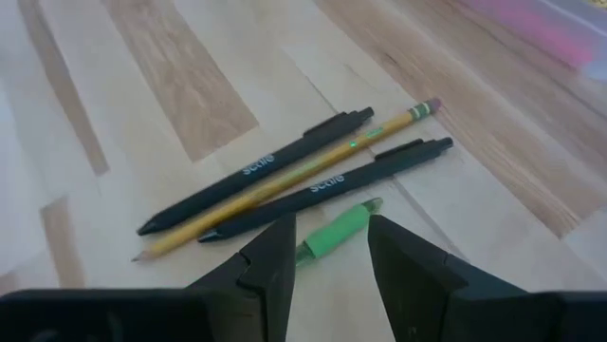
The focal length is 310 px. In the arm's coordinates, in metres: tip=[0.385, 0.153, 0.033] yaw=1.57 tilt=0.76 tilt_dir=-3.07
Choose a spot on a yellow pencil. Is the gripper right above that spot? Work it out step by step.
Yellow pencil: at (295, 176)
Where the gripper would land: (332, 247)
Error right in the picture ≈ -0.019 m
Error up in the picture ≈ 0.040 m
Picture right, in the arm's axes = (cos(yaw), sin(yaw)) = (cos(1.57), sin(1.57)) = (0.001, 1.000)
Picture up, in the arm's axes = (-sin(yaw), cos(yaw)) = (-1.000, 0.001)
Move = error right * picture right + error up * picture up = -0.019 * (0.001, 1.000) + 0.040 * (-1.000, 0.001) = (-0.040, -0.019) m
Goal = tip + move = (0.385, 0.153) + (-0.040, -0.019) = (0.345, 0.134) m
Length of the move = sqrt((-0.040)^2 + (-0.019)^2) = 0.044 m
Lined up (within 0.02 m)? 0.044 >= 0.02, so no
